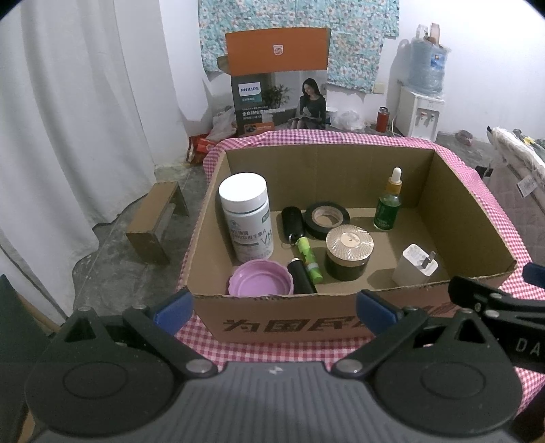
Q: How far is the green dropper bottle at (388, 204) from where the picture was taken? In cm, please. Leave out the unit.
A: 31.9
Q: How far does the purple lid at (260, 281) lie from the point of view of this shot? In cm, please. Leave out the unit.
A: 30.4
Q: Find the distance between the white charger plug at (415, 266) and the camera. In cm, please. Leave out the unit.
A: 25.0
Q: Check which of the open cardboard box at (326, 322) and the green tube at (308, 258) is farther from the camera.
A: green tube
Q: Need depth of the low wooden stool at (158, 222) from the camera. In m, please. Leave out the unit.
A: 0.859
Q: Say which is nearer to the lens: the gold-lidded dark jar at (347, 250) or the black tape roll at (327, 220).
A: gold-lidded dark jar
